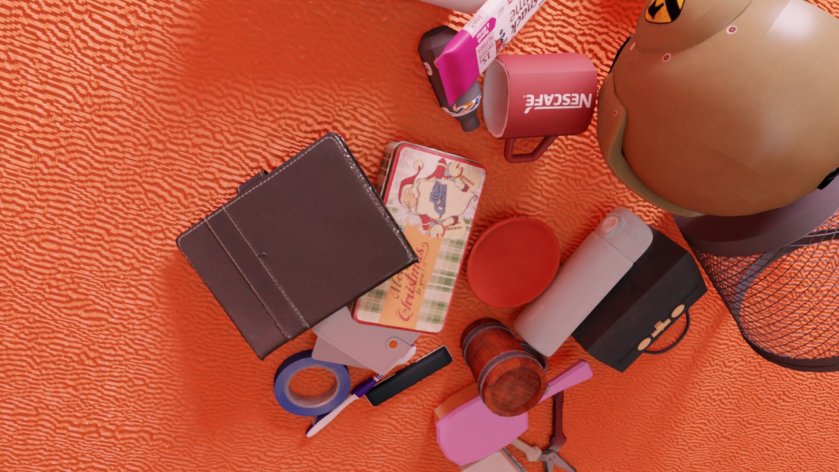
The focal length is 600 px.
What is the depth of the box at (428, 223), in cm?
67.3
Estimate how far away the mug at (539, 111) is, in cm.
65.0
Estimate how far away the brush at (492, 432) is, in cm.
82.2
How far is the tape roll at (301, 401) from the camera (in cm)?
75.3
